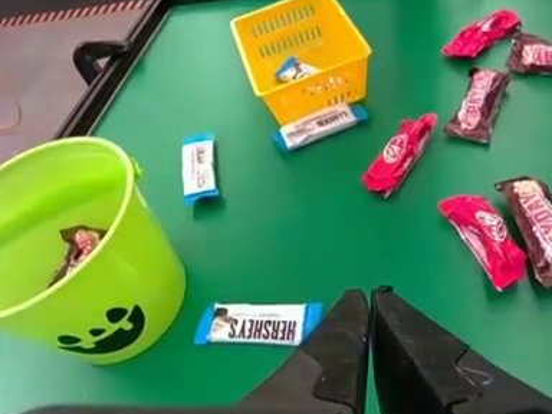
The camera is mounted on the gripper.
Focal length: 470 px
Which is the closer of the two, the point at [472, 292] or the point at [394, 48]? point at [472, 292]
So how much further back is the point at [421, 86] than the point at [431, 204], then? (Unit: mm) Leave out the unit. 91
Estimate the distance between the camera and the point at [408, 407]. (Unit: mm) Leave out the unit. 70
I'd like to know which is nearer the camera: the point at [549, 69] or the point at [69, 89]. point at [549, 69]
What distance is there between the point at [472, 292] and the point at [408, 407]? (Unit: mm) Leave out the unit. 269
